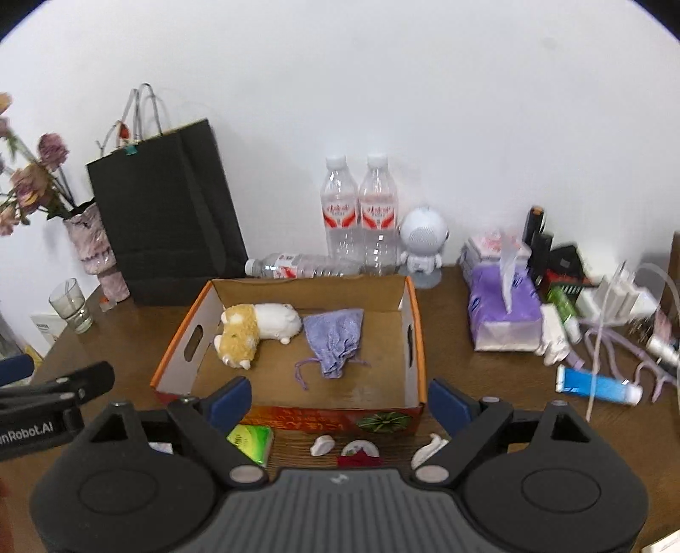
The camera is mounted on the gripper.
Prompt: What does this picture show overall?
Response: A robot gripper is in front of a brown table holding an open box with a few soft items inside, surrounded by bottles, a black bag, flowers and assorted household items.

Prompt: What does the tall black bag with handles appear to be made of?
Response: It appears to be made of paper.

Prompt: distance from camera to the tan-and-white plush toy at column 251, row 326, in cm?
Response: ~44.7 cm

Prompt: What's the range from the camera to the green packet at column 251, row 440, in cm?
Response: ~33.7 cm

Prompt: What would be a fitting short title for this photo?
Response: Robot gripper facing a cluttered table

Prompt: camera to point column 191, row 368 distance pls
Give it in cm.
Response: ~42.8 cm

